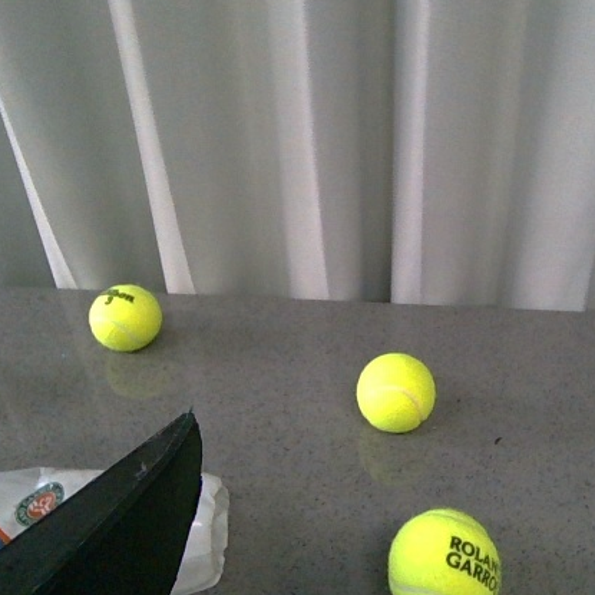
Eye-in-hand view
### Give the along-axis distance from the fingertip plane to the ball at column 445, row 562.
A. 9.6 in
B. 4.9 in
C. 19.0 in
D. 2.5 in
B

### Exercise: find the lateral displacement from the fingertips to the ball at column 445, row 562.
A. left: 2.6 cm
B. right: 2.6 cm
B

